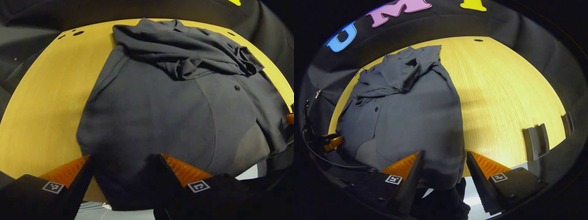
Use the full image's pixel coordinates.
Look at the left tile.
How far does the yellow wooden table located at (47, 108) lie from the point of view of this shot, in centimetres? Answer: Depth: 18.5 cm.
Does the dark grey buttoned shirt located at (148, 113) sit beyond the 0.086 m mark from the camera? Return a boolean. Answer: True
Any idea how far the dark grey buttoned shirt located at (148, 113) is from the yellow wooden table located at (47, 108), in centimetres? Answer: They're about 19.5 cm apart.
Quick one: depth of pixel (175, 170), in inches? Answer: 4.2 in from the camera.
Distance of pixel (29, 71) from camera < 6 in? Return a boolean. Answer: False
